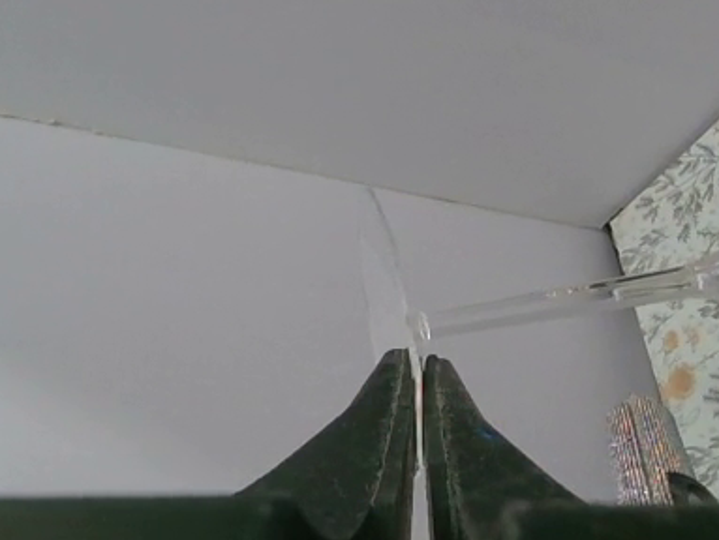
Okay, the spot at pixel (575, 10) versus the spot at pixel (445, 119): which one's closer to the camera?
The spot at pixel (575, 10).
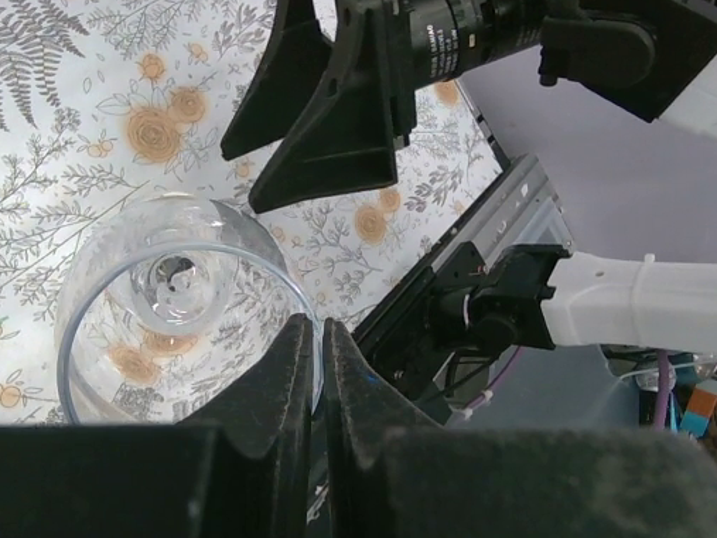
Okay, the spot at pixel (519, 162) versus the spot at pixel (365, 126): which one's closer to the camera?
The spot at pixel (365, 126).
